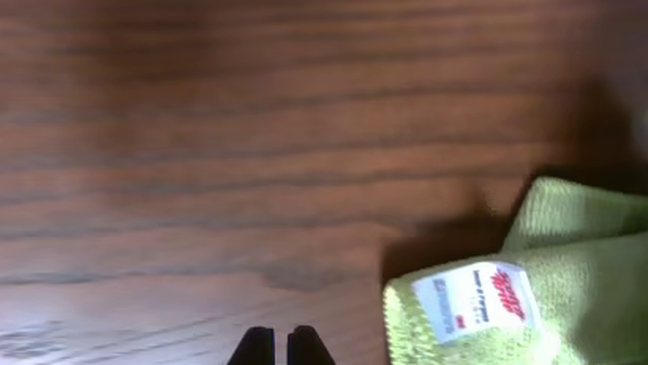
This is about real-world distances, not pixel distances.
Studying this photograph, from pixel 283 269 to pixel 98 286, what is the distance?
58mm

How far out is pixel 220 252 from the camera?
161 mm

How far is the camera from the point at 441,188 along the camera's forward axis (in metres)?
0.185

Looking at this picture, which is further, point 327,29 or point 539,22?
point 539,22

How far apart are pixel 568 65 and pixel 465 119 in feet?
0.153

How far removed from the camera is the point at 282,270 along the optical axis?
0.170 meters

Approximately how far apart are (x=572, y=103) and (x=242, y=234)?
0.432ft

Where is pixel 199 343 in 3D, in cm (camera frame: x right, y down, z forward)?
(-4.0, 5.2, 16.4)

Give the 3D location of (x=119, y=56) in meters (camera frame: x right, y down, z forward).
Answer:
(-0.059, -0.037, 0.143)

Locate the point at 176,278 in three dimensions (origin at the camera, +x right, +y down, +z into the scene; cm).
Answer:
(-4.6, 3.0, 15.8)

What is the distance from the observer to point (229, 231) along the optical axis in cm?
16.1

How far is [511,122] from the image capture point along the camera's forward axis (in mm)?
191

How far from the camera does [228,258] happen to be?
0.534ft

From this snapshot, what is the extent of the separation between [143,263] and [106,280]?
12mm

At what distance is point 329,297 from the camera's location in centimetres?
17.7

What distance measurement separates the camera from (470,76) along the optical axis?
0.183 m

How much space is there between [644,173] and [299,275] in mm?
146

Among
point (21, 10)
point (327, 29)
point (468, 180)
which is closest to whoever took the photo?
point (21, 10)

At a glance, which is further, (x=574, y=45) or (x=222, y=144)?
(x=574, y=45)

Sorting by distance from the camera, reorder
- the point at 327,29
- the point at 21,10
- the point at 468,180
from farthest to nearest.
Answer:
the point at 468,180, the point at 327,29, the point at 21,10

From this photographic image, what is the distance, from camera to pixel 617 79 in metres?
0.204

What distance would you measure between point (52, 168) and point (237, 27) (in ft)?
0.225
